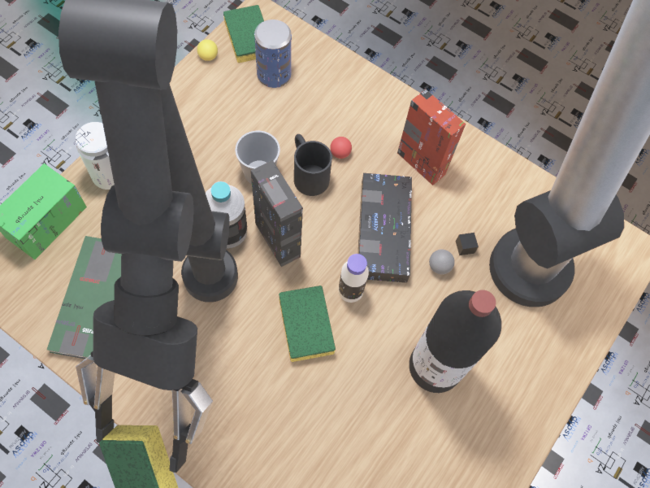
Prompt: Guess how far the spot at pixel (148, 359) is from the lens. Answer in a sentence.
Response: The depth of the spot at pixel (148, 359) is 75 cm.

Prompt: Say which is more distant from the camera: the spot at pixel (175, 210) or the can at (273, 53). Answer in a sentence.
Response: Comparing the can at (273, 53) and the spot at pixel (175, 210), the more distant object is the can at (273, 53).

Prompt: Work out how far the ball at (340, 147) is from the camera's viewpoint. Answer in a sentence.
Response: The ball at (340, 147) sits 128 cm from the camera.

